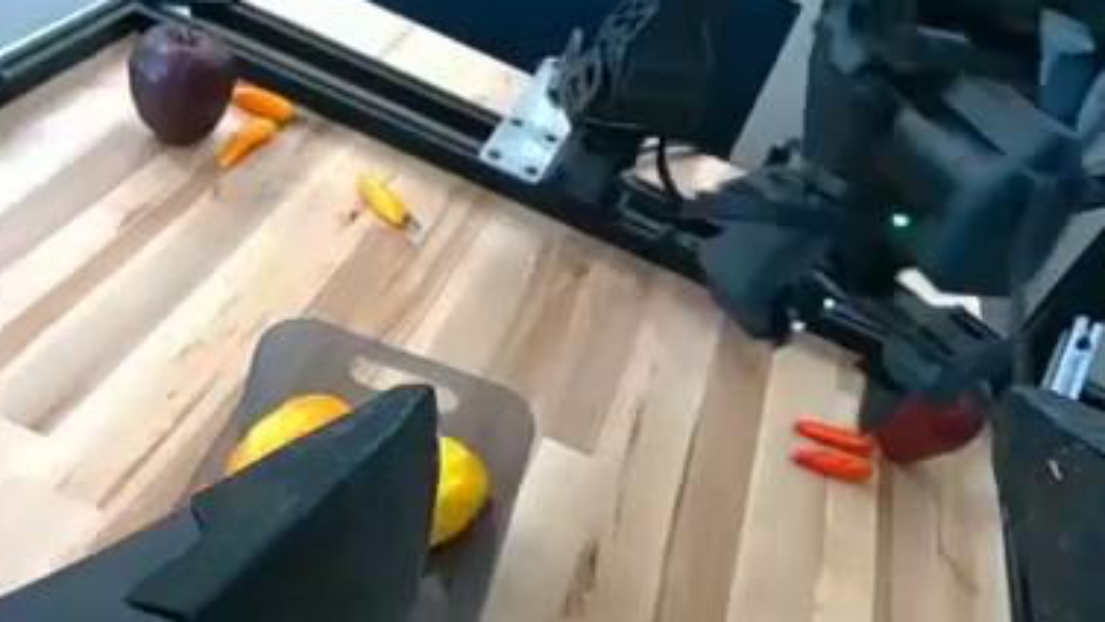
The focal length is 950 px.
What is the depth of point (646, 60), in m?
0.647
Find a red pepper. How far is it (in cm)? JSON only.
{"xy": [833, 465], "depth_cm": 63.3}
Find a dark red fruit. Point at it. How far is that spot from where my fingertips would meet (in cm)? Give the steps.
Where the fingertips would meet: at (729, 435), depth ≈ 11.0 cm
Dark red fruit: at (183, 74), depth ≈ 61.1 cm
Forward = object depth - fingertip depth = 61.1 - 11.0 = 50.1 cm
Right of the fingertips ≈ -30.7 cm
Down from the fingertips ≈ -14.5 cm
Total distance = √(forward² + right² + down²) = √(50.1² + (-30.7)² + (-14.5)²) = 60.5 cm
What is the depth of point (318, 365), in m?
0.467
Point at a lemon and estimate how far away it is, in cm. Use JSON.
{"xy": [464, 470], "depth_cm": 47.9}
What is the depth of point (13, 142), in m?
0.593
